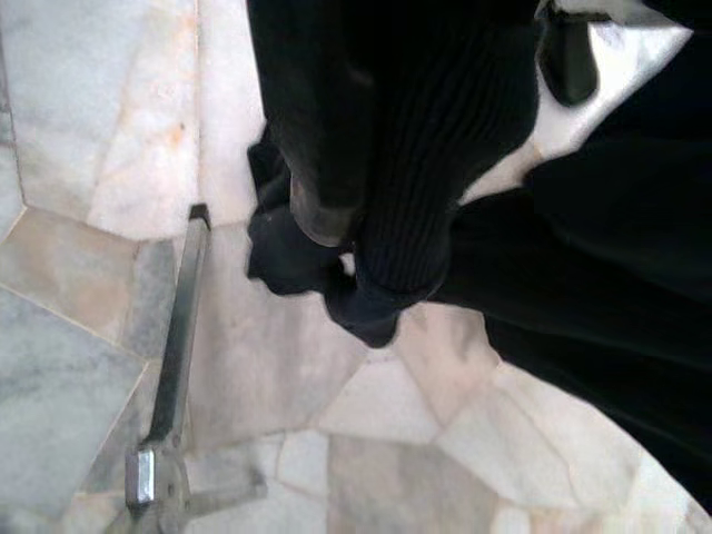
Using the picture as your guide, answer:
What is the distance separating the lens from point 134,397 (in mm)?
628

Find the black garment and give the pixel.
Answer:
[580,255]

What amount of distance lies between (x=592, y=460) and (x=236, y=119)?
73.8cm

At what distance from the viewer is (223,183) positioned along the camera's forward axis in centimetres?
60.2

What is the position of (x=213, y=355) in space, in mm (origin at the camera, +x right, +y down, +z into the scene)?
(-206, 115, 626)

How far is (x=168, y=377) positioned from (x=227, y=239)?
0.858ft

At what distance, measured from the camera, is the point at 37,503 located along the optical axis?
2.051 ft

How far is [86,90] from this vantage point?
57.8 cm

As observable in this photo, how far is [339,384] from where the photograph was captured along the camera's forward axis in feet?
2.134

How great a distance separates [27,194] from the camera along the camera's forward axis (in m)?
0.585

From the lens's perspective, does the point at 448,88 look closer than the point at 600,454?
Yes

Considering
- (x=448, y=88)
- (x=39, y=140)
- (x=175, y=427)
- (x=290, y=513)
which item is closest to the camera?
(x=448, y=88)

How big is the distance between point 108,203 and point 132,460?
0.404 meters

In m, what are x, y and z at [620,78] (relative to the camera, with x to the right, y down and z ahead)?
(0.371, -0.277, 0.621)

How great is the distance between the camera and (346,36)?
68 mm

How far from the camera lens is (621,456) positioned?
0.695 metres

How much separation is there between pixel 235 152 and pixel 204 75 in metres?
0.109

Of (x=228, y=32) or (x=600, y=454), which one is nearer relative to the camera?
(x=228, y=32)
